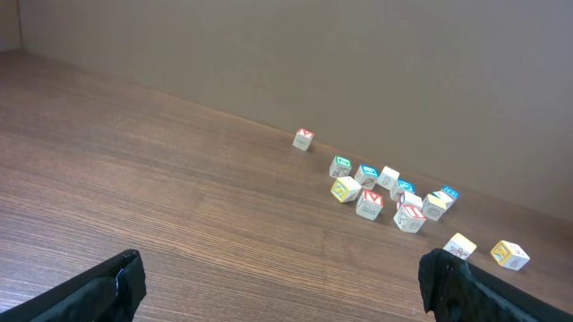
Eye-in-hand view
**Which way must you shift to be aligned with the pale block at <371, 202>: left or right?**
Right

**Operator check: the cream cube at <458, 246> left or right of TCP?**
Right

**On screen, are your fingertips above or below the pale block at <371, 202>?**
Below

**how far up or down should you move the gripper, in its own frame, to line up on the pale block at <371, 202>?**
Down: 173 mm

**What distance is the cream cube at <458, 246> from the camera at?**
Approximately 407 mm

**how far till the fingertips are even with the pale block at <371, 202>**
Approximately 292 mm

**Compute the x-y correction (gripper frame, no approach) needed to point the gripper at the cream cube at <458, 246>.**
Right: 242 mm; down: 215 mm

